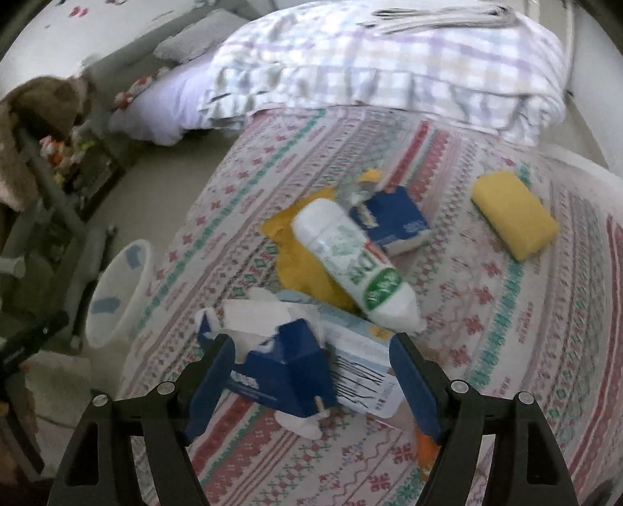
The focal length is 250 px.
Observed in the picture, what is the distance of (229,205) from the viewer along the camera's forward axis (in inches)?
11.58

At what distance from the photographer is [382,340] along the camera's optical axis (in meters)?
0.133

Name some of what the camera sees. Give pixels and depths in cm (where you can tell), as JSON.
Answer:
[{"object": "checked quilt", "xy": [393, 58]}, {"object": "blue pack", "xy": [389, 221], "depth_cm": 20.2}, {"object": "patterned rug", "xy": [495, 311], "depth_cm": 16.3}, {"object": "bin", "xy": [119, 286], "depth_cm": 35.6}, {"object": "white bottle", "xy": [352, 262], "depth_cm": 15.6}, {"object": "yellow sponge", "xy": [514, 213], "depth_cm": 17.0}]

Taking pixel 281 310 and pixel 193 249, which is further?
pixel 193 249

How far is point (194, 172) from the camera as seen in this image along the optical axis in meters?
0.957

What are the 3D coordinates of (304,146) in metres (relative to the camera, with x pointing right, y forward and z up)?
(-0.010, 0.321, 0.144)

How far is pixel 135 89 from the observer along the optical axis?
84.2 cm

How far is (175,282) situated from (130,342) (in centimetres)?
9.8

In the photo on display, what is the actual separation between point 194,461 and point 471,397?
0.225m

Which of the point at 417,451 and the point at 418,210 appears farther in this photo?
the point at 418,210

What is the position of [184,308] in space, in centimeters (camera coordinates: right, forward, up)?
(-13.1, 23.3, -5.5)

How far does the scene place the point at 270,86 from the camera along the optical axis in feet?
1.176

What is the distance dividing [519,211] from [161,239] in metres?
0.953

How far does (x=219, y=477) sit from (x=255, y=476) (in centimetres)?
3.6

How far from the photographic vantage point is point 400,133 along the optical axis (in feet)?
0.969

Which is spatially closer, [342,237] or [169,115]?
[342,237]

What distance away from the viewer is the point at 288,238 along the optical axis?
0.710 feet

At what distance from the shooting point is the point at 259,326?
0.466 feet
